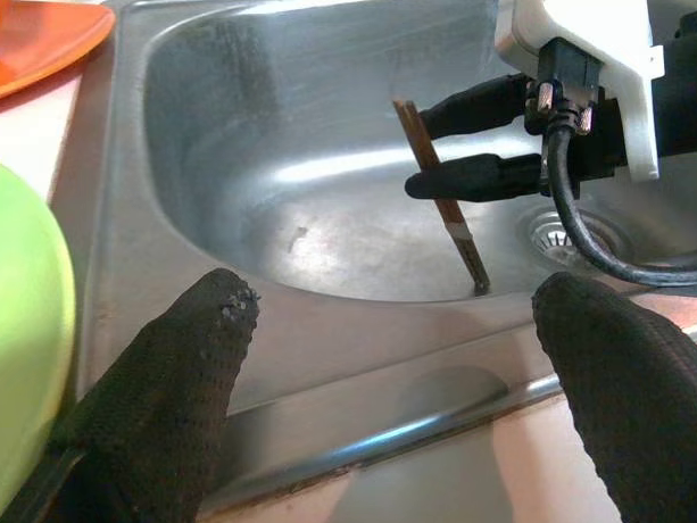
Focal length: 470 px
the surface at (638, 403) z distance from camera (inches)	2.6
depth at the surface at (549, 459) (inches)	4.0
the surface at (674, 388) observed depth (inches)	2.5
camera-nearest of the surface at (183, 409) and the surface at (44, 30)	surface at (183, 409)
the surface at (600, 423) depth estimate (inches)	3.0
